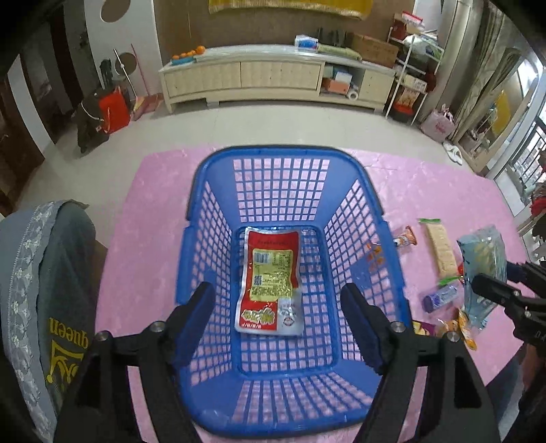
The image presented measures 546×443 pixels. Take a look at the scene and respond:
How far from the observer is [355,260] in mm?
218

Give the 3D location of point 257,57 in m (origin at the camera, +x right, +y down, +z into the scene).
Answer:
(-0.113, -1.091, 0.995)

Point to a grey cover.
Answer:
(51, 273)

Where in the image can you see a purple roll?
[440,296]

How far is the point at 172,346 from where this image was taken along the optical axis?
63 millimetres

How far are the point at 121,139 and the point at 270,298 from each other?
1.613 m

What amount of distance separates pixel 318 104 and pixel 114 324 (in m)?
1.669

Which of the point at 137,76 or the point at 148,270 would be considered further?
the point at 137,76

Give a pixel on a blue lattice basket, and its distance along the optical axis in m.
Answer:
(212, 239), 0.213 m

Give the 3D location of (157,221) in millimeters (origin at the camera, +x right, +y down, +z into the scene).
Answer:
(-195, -11, 307)

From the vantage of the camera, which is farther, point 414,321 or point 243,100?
point 243,100

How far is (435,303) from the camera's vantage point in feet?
0.774

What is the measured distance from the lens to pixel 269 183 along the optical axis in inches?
9.84

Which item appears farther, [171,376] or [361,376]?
[361,376]

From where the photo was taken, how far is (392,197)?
1.170ft

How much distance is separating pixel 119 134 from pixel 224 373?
1762 mm

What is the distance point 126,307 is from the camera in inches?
9.17

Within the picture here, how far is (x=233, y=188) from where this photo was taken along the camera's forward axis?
0.245 m

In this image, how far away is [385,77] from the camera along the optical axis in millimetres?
1099

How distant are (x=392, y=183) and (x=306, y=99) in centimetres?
127.8
